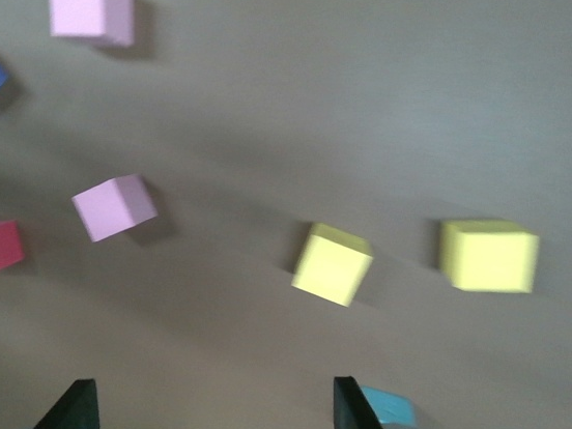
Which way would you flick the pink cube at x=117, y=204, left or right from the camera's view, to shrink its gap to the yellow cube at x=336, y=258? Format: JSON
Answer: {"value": "right"}
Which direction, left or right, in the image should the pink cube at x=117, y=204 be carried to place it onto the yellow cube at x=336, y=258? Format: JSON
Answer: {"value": "right"}
